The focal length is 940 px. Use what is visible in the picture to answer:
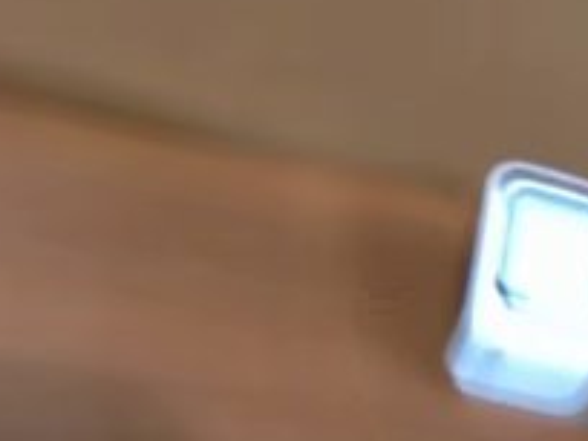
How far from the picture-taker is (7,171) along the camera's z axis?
0.630 meters

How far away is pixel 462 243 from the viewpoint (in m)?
0.659

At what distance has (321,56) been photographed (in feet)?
2.017

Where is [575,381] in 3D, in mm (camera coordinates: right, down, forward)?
(169, 97, 548)

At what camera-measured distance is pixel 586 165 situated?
65.5cm

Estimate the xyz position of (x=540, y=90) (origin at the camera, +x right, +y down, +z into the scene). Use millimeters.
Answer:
(166, -87, 611)

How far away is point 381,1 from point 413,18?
0.023 meters

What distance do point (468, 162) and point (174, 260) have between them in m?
0.220

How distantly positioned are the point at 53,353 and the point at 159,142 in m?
0.182

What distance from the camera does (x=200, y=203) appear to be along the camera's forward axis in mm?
642

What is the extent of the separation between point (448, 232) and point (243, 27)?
20.1 cm

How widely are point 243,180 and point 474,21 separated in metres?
0.195

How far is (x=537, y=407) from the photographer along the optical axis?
57.4 centimetres

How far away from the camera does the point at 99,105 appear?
676 millimetres

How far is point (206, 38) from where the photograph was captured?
0.618m

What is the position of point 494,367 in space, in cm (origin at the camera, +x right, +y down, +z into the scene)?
(12.1, 8.8, 55.1)

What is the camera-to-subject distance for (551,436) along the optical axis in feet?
1.853

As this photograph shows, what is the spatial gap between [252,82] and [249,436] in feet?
0.784
